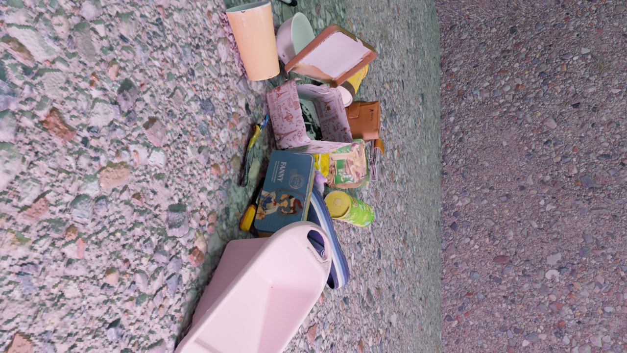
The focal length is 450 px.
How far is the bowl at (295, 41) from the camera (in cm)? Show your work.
Edges: (277, 52), (310, 23)
Actual size ~ 9.1 cm
Size in pixels = sqrt((310 - 277)**2 + (52 - 23)**2) = 44 px
Depth = focal length * actual size / size in pixels = 450 * 9.1 / 44 = 93.1 cm
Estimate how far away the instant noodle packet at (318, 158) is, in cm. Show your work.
Edges: (313, 121), (327, 177)
Actual size ~ 13.2 cm
Size in pixels = sqrt((327 - 313)**2 + (177 - 121)**2) = 58 px
Depth = focal length * actual size / size in pixels = 450 * 13.2 / 58 = 102.4 cm
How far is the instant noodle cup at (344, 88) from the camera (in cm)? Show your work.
Edges: (313, 82), (369, 65)
Actual size ~ 14.3 cm
Size in pixels = sqrt((369 - 313)**2 + (82 - 65)**2) = 59 px
Depth = focal length * actual size / size in pixels = 450 * 14.3 / 59 = 109.1 cm
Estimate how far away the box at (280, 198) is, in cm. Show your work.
Edges: (285, 150), (268, 236)
Actual size ~ 16.2 cm
Size in pixels = sqrt((285 - 268)**2 + (236 - 150)**2) = 88 px
Depth = focal length * actual size / size in pixels = 450 * 16.2 / 88 = 82.8 cm
